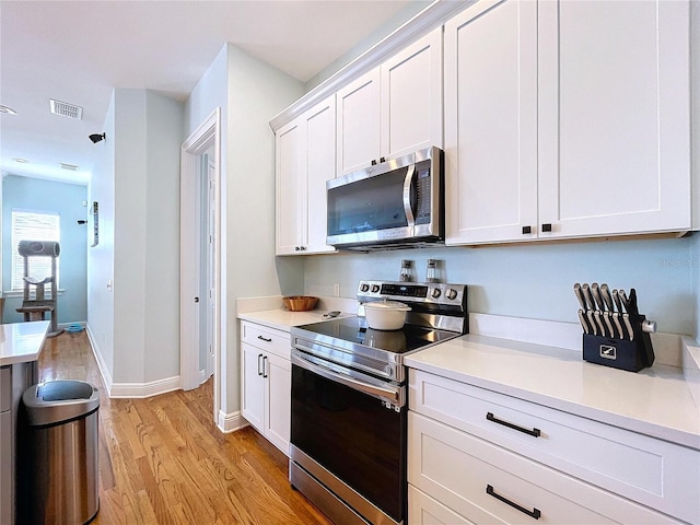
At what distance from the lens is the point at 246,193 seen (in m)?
2.47

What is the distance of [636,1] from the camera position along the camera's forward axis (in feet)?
3.46

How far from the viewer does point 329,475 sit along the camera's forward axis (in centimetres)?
156

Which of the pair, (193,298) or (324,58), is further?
(193,298)

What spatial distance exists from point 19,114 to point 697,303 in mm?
5687

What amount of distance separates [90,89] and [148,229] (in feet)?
4.74

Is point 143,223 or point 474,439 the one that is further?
point 143,223

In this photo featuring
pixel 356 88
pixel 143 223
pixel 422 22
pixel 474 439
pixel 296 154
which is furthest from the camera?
pixel 143 223

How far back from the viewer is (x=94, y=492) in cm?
157

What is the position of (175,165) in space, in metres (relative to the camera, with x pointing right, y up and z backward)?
(-1.77, 0.98, -3.25)

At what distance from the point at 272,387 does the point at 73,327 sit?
6149 millimetres

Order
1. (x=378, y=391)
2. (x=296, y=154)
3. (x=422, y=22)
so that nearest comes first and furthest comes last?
(x=378, y=391)
(x=422, y=22)
(x=296, y=154)

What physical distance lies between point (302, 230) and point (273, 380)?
1.06 metres

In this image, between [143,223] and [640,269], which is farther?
[143,223]

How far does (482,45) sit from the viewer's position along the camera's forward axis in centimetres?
141

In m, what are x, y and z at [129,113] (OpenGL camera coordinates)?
(-2.11, 1.43, -3.07)

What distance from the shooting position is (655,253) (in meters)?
1.20

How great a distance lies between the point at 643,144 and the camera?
3.42 feet

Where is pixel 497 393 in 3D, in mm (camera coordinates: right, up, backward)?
(470, -417, -1023)

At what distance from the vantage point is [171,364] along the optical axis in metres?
3.18

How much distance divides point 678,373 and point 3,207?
336 inches

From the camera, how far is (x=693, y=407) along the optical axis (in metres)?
0.82

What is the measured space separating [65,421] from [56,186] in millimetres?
6724
